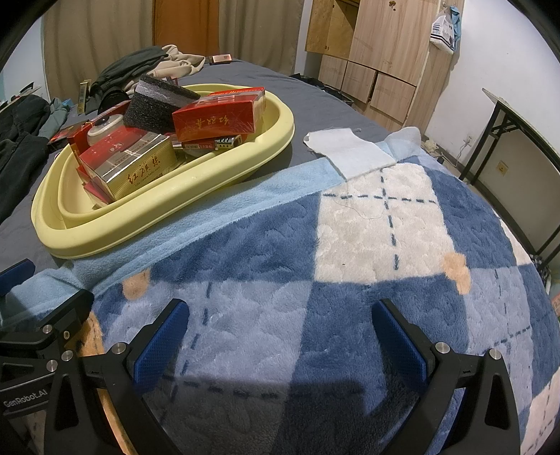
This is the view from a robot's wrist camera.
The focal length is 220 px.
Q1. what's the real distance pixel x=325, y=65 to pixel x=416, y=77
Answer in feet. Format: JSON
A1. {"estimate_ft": 3.0}

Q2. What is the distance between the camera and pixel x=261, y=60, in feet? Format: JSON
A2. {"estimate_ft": 4.9}

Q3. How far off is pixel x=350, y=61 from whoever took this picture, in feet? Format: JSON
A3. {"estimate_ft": 4.7}

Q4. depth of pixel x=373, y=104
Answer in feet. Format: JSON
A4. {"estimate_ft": 5.0}

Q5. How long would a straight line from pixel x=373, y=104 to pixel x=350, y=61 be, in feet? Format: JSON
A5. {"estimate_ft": 1.5}

